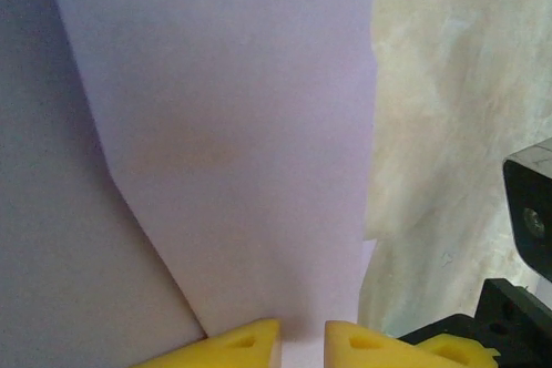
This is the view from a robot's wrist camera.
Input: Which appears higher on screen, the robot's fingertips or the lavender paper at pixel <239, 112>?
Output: the lavender paper at pixel <239, 112>
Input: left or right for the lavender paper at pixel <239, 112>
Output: left
